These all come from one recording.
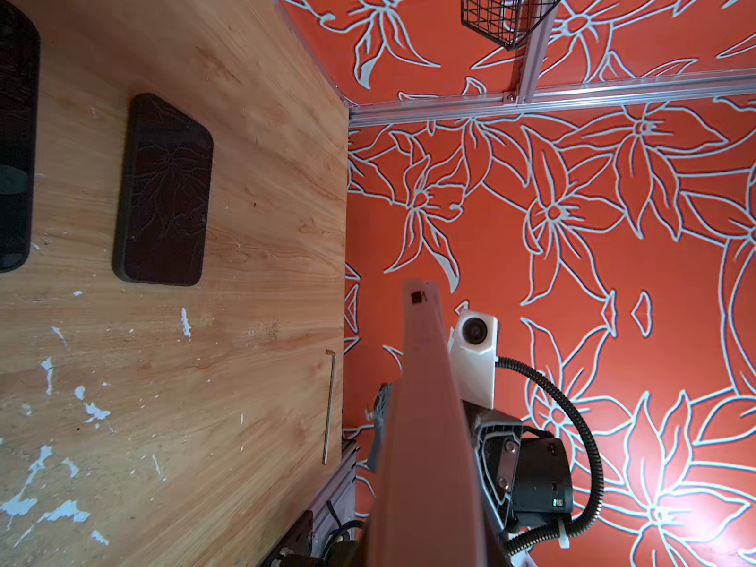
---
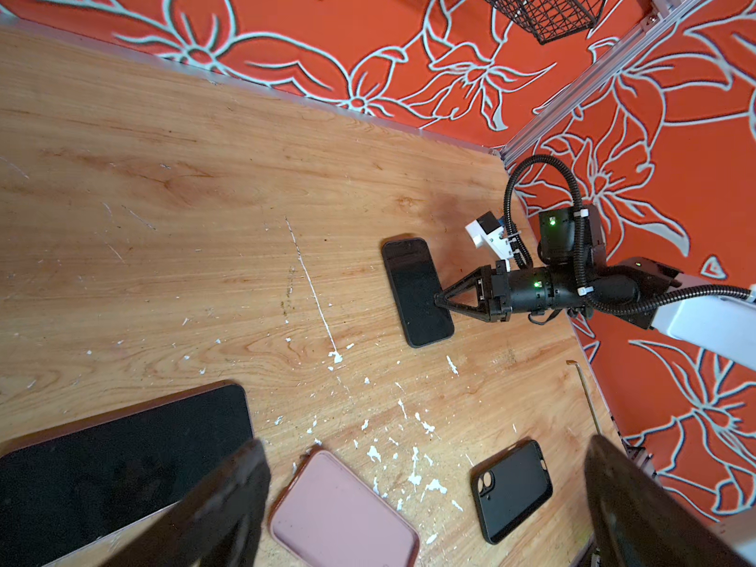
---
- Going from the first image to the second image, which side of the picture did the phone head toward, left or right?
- right
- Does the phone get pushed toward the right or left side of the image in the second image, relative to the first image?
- right
